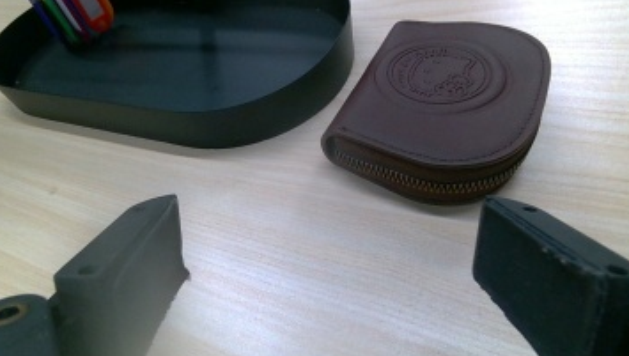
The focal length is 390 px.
Seen from the camera, the tags seen at [69, 6] lies at a depth of 0.30 m.
Along the camera's viewing axis, the tray seen at [183, 119] is 0.21 m out.
The brown zip pouch seen at [449, 103] sits 0.18 m from the camera.
In the comparison between the spot at pixel [124, 183] and the spot at pixel [335, 353], the closer to the camera is the spot at pixel [335, 353].
